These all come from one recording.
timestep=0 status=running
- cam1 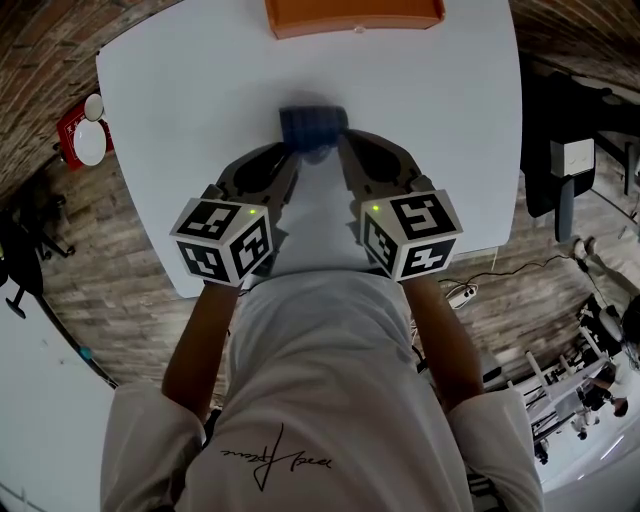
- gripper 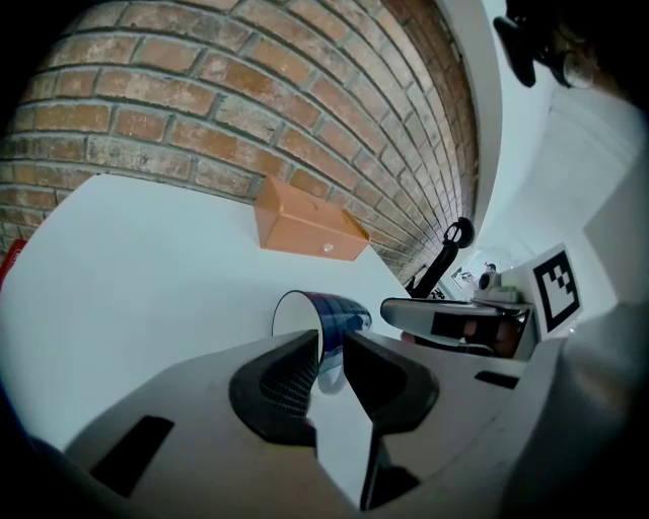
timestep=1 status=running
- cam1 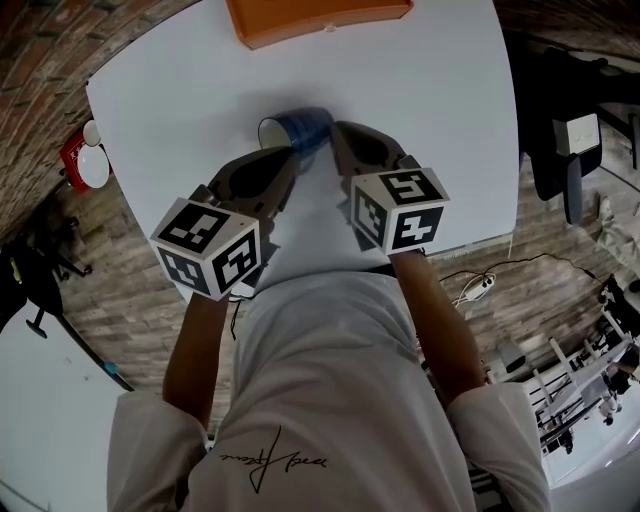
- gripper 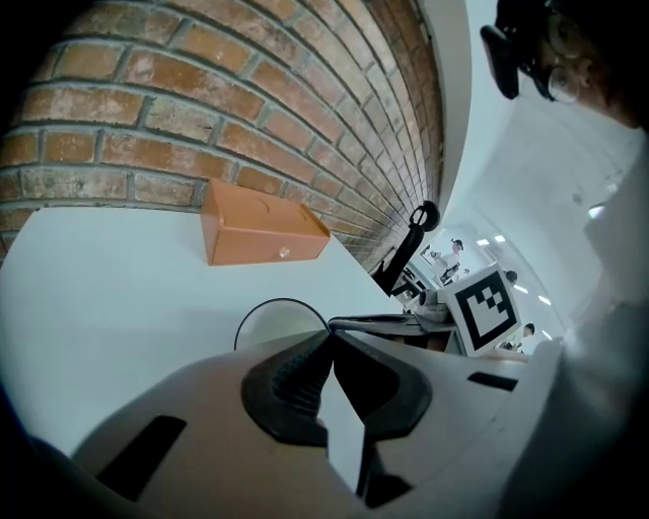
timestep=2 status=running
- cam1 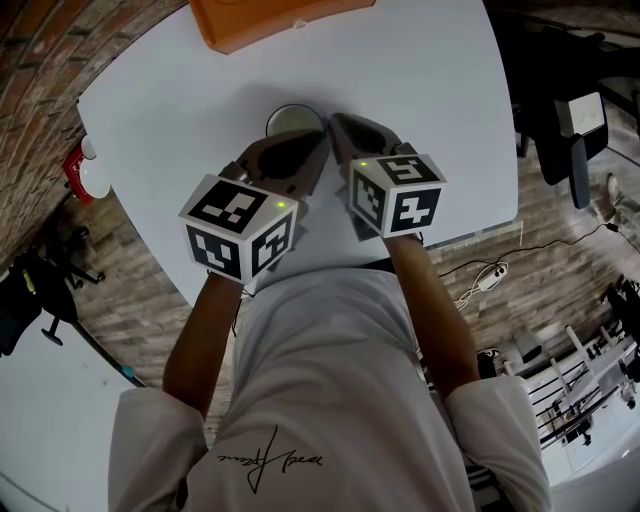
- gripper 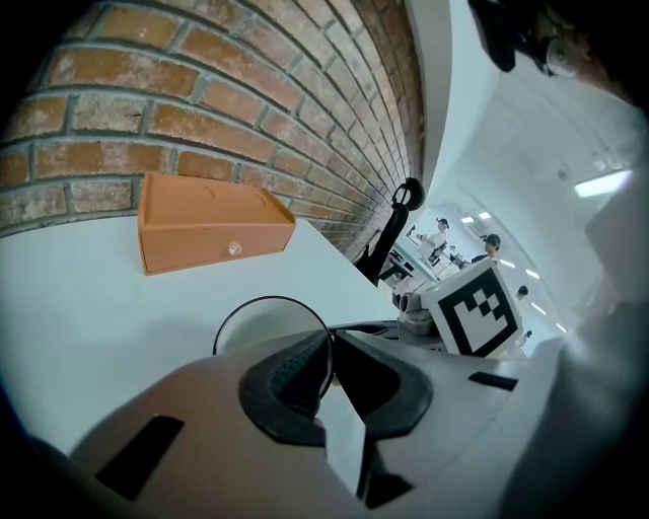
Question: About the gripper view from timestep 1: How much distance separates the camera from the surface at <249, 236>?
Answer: 202 mm

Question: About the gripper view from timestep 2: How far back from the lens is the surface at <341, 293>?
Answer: 324 mm

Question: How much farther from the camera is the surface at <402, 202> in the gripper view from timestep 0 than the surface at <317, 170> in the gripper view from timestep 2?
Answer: 123 mm

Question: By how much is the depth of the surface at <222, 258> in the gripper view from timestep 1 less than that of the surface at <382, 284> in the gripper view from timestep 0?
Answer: 206 mm

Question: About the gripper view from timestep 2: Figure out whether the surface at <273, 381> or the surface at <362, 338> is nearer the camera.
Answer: the surface at <273, 381>

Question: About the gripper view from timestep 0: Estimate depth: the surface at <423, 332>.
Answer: 111 mm

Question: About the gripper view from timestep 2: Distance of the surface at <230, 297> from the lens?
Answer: 179 mm

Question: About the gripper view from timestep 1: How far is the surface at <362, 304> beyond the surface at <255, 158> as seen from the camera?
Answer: 117 mm

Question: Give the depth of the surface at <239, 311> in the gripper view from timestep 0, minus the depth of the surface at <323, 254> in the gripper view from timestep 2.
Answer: -261 mm

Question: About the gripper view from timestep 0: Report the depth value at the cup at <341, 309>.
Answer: 125 mm

